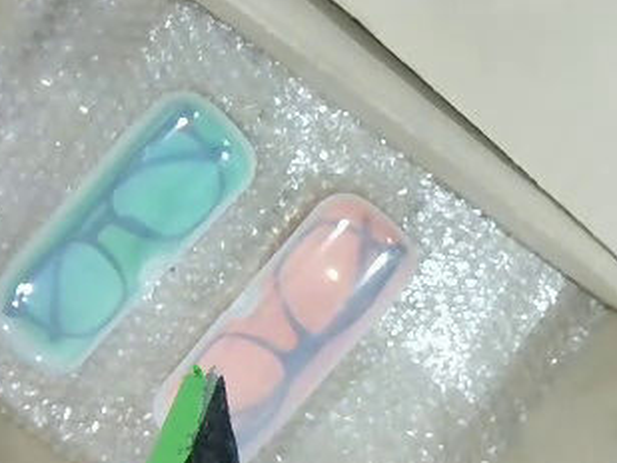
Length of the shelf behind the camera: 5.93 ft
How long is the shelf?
The shelf is 5.93 ft long.
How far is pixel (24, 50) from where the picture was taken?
36.5 centimetres.
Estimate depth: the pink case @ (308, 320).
39.4 centimetres.
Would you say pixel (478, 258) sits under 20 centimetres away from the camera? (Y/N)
N.
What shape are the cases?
The cases are long rectangles with rounded corners.
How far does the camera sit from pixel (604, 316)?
39.9 centimetres.
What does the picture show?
Two translucent cases, one green and one pink, each with glasses visible inside, lie on shiny clear wrapping beside a pale edge, with a green and black gripper tip at the bottom.
